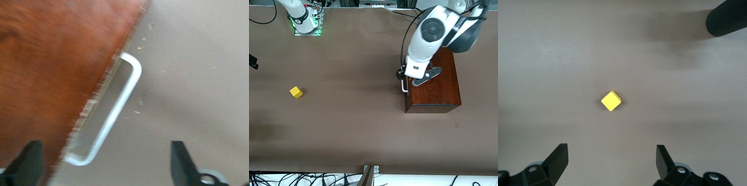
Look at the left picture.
- How far must the end effector move forward until its tips are level with the handle at [116, 111], in m?
- 0.309m along the approach axis.
